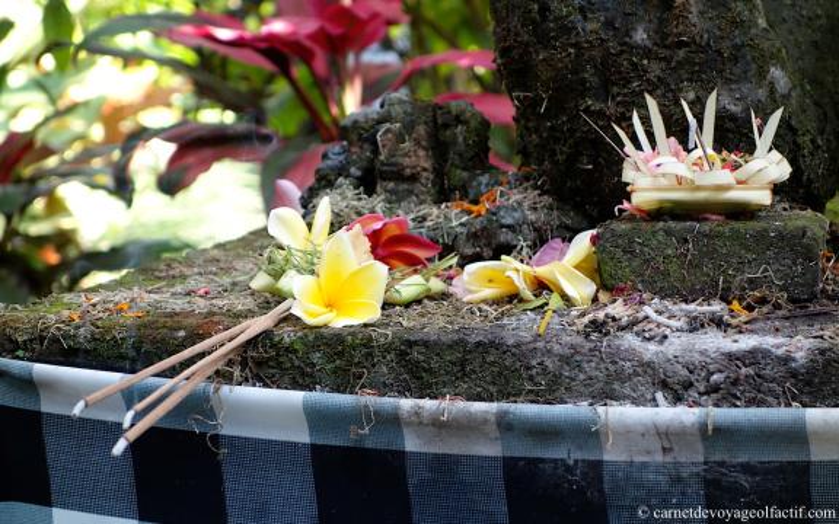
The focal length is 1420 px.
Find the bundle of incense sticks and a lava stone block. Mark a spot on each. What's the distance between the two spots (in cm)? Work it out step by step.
Bundle of incense sticks: pixel (181, 379), depth ≈ 100.0 cm
Lava stone block: pixel (717, 255), depth ≈ 108.3 cm
Offset in the image plane ≈ 40.5 cm
Depth offset = 108.3 - 100.0 = 8.3 cm
Distance = √(offset in the image plane² + depth offset²) = √(40.5² + 8.3²) = 41.3 cm
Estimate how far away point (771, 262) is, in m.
1.074
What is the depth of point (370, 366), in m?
1.052
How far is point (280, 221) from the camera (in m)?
1.176
